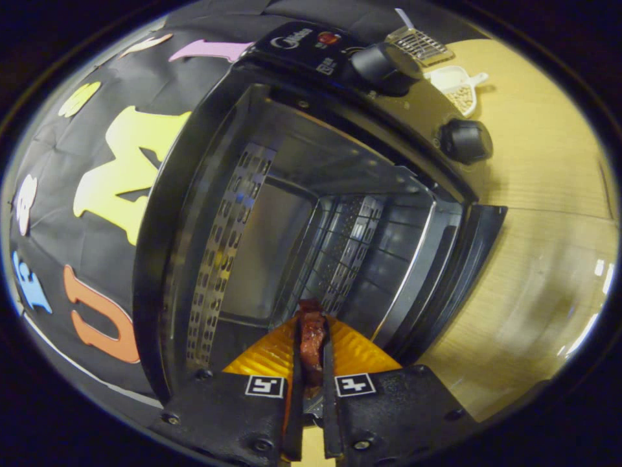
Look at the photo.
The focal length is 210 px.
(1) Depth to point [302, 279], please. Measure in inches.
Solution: 10.0 inches
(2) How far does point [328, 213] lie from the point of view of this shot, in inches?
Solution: 10.1 inches
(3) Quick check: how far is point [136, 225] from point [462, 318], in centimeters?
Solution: 54.5 centimeters
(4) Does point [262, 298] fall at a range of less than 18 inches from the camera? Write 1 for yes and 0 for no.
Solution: 1
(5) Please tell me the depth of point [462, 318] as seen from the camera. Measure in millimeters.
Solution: 109 millimeters
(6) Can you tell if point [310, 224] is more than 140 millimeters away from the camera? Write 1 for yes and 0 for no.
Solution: 1
